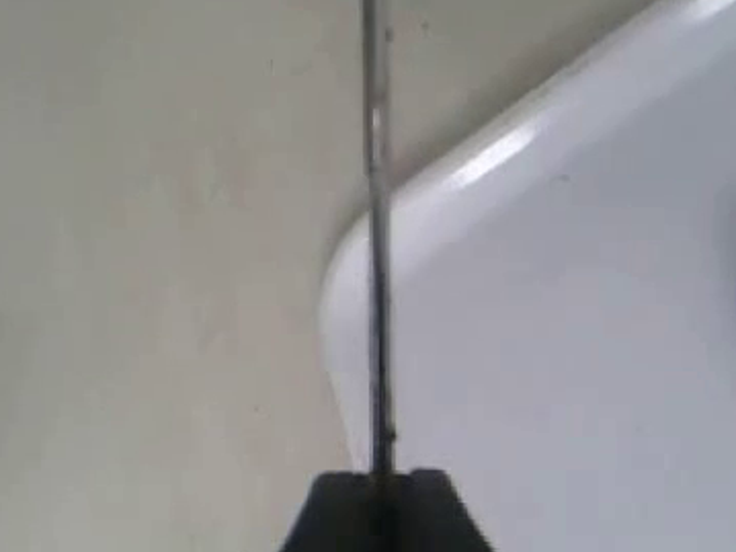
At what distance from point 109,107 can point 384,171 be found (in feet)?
0.505

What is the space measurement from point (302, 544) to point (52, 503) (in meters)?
0.271

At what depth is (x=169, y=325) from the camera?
339 millimetres

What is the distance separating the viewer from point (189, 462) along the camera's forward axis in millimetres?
311

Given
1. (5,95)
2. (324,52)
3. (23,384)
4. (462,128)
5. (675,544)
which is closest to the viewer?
(675,544)

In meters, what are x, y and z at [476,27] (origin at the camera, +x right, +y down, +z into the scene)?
(0.032, -0.074, 0.302)

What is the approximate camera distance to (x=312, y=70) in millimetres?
339

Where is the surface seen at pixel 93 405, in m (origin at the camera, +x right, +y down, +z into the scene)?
(-0.095, 0.044, 0.349)

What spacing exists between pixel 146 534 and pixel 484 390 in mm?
123

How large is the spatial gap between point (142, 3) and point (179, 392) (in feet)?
0.592

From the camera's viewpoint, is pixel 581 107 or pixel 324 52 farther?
pixel 324 52

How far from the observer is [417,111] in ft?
0.998

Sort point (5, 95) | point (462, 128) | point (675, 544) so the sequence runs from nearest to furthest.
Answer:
1. point (675, 544)
2. point (462, 128)
3. point (5, 95)

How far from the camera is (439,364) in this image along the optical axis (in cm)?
26.5

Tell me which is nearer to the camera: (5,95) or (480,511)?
(480,511)

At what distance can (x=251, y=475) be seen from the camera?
0.294 m

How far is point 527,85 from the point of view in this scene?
28.3cm

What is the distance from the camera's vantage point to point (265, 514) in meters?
0.286

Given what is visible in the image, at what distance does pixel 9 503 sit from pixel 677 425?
0.242 m

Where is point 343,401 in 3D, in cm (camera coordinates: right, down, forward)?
(-0.7, 3.4, 27.7)

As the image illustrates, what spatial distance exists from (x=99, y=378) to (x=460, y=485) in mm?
156

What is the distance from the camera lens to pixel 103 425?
0.342 m

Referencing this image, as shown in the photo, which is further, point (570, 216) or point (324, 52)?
point (324, 52)
